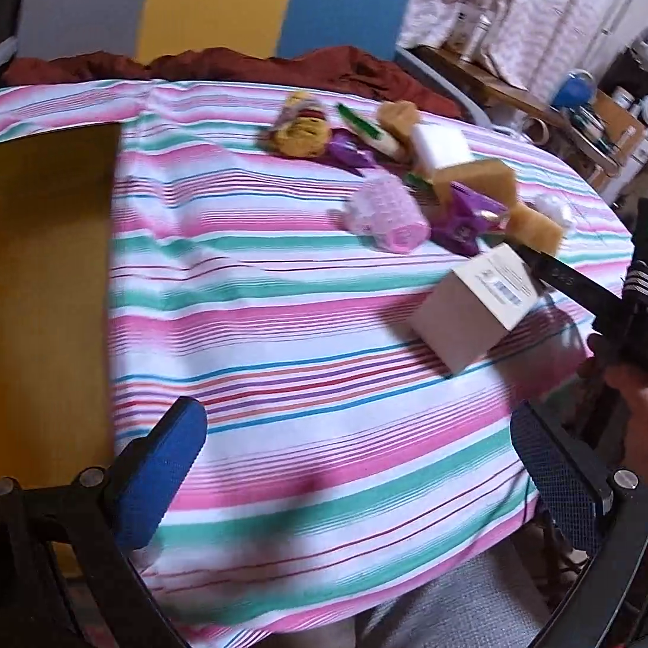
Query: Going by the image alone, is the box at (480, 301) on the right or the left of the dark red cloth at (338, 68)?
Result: right
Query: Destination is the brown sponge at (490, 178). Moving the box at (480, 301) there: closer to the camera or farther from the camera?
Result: farther
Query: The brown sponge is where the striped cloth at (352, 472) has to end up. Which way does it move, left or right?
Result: right
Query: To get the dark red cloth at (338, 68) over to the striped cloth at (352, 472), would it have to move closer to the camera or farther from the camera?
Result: closer
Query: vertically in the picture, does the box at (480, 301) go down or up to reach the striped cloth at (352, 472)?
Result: down
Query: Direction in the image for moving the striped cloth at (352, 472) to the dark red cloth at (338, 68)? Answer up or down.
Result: up
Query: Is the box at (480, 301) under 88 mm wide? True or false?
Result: True.
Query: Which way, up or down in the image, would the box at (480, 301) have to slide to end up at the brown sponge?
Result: up
